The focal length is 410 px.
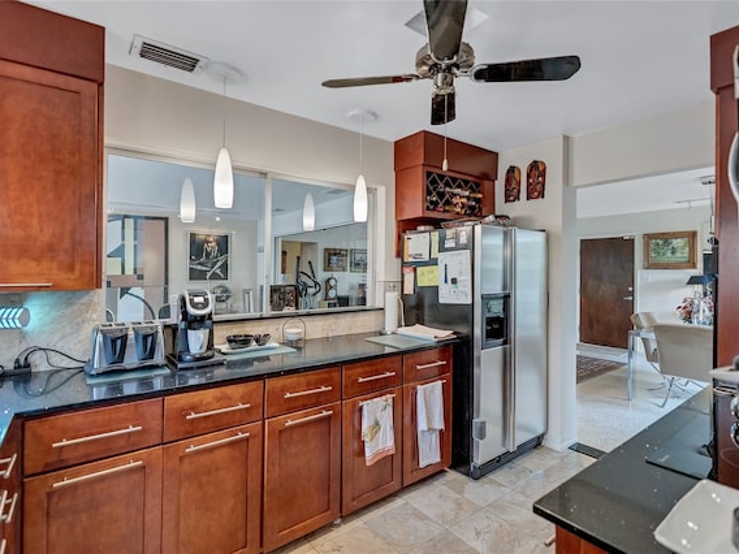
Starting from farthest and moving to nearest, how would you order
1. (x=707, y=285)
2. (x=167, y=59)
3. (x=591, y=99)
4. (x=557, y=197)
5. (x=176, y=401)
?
(x=707, y=285) → (x=557, y=197) → (x=591, y=99) → (x=167, y=59) → (x=176, y=401)

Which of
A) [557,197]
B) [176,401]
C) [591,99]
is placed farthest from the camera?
[557,197]

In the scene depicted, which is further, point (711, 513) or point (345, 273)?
point (345, 273)

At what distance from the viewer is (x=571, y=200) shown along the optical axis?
3.17 meters

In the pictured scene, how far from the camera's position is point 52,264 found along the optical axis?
1.72m

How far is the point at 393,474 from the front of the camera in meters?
2.40

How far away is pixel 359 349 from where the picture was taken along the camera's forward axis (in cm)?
242

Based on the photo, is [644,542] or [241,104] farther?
[241,104]

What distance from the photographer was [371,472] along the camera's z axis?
2297 millimetres

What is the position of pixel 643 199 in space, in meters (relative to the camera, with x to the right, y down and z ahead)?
(3.68, -1.04, 5.40)

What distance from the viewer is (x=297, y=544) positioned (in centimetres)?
206

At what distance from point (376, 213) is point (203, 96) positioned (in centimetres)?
146

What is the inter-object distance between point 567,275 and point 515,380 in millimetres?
937

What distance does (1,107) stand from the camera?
1.61 m

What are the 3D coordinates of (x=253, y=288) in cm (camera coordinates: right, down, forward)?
(-78, 7, 274)

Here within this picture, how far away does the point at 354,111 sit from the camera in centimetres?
265

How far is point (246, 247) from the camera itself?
9.21ft

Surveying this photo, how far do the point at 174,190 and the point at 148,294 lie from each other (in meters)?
0.66

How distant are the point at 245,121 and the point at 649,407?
446 cm

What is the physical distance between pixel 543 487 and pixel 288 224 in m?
2.49

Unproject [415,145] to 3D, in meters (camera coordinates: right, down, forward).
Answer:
(0.35, -1.00, 3.08)

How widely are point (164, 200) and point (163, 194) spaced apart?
0.04 metres

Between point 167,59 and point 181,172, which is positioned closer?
point 167,59
